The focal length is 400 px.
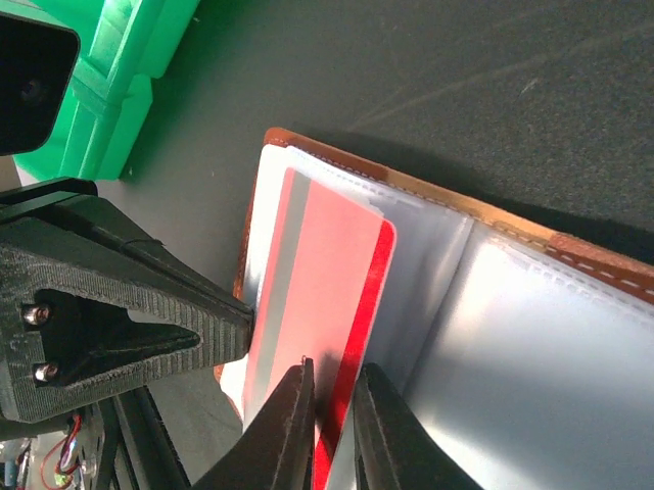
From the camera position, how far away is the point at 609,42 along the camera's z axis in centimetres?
6.9

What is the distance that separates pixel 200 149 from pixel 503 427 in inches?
7.34

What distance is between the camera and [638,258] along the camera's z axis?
63 mm

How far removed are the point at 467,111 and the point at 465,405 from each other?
2.45 inches

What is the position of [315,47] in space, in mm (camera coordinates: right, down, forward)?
(-3, -68, 136)

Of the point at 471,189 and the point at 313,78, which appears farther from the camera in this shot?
the point at 313,78

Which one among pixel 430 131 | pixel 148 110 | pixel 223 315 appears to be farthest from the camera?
pixel 148 110

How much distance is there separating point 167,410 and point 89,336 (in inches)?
3.57

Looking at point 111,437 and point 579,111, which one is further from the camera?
point 111,437

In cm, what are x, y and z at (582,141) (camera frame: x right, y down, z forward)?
(4.6, -1.9, 7.1)

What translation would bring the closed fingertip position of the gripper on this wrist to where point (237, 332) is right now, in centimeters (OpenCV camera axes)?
(-3.0, -0.5, 3.4)

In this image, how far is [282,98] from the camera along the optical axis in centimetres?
14.9

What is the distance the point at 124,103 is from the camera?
0.846 ft

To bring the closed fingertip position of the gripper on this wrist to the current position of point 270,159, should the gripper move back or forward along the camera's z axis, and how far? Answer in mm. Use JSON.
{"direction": "forward", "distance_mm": 30}

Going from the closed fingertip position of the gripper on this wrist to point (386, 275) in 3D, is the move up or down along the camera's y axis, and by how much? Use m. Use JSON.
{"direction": "up", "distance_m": 0.027}

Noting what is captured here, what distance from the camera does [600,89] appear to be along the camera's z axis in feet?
0.227

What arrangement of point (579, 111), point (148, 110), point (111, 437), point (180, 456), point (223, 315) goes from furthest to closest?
point (148, 110) → point (111, 437) → point (180, 456) → point (223, 315) → point (579, 111)

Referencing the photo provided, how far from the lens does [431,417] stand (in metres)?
0.082

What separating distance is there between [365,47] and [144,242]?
9.6 centimetres

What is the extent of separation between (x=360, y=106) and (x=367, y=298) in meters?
0.061

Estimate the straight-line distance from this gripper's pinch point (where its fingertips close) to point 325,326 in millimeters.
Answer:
14

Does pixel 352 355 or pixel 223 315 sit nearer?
pixel 352 355

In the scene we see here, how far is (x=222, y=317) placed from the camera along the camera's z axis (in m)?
0.127

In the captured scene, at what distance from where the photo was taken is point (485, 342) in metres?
0.074

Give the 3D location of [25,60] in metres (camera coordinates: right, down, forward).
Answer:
(-0.088, -0.055, 0.117)

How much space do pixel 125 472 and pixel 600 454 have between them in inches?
11.03

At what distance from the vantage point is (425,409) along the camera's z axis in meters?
0.083
